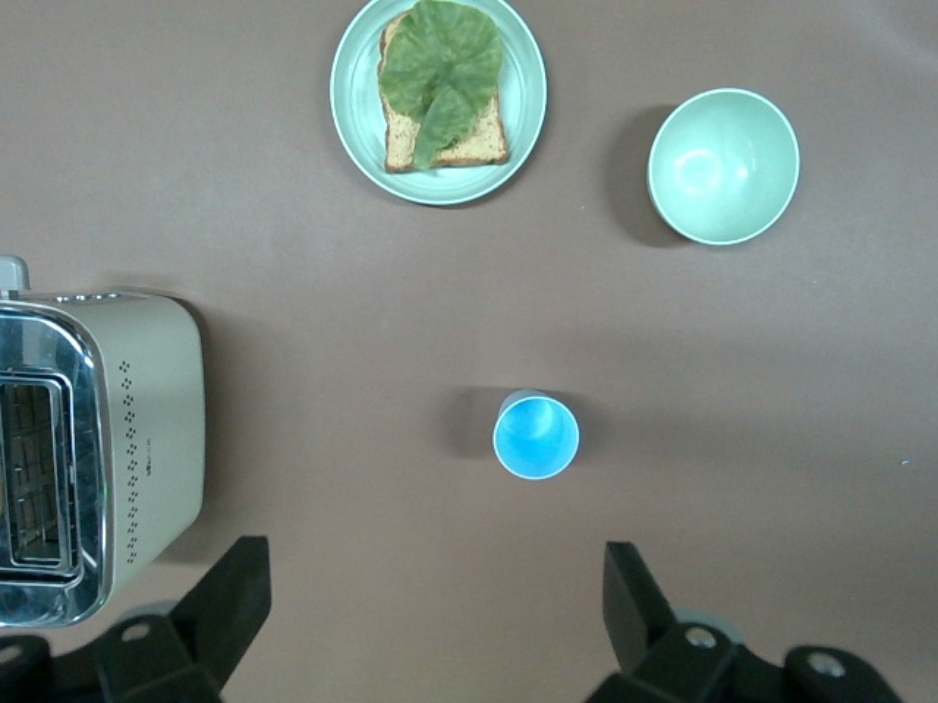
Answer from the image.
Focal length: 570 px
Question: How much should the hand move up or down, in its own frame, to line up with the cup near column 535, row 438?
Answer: 5.8 cm down

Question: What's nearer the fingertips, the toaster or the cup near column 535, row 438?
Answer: toaster

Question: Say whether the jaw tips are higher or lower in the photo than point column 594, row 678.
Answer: higher

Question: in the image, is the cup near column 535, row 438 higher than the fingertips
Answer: yes

